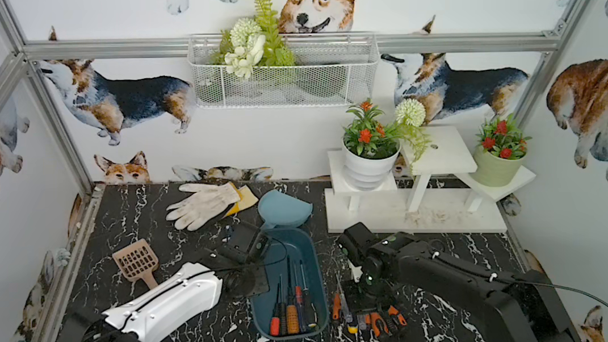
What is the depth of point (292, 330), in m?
0.92
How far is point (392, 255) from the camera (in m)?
0.67
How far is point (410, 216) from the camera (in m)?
1.14
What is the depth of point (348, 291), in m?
0.85
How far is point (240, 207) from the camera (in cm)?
117.4
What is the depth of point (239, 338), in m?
0.94
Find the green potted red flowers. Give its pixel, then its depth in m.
(503, 146), 0.933 m
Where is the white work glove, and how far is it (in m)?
(205, 202), 1.170 m
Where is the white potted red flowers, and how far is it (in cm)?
(369, 146), 88.9 cm
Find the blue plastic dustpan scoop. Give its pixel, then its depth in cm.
(276, 209), 117.8 cm
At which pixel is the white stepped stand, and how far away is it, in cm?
(434, 187), 123.4 cm
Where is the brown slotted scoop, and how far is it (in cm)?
(138, 260), 107.2 cm
